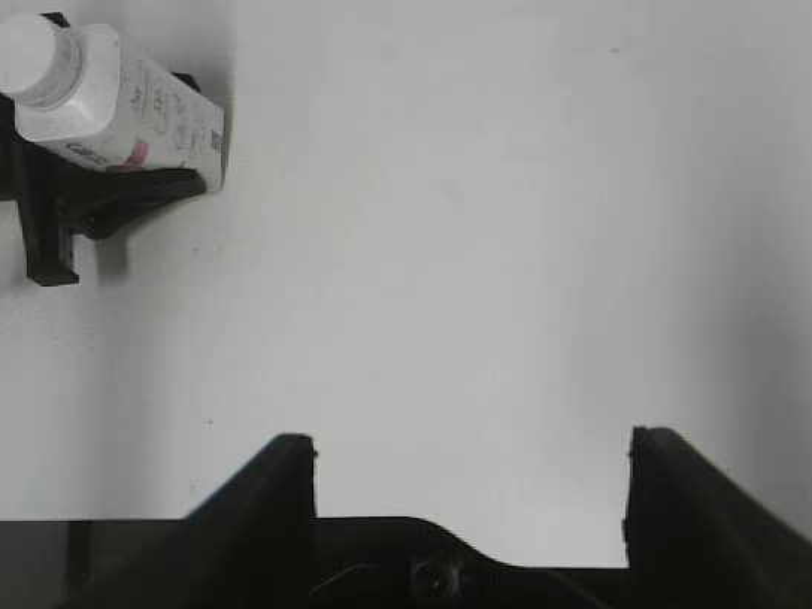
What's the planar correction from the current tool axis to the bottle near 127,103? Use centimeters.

left 16.4 cm; up 2.5 cm

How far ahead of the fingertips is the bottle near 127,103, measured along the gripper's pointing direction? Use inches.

11.1 in

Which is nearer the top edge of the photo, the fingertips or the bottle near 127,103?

the bottle near 127,103

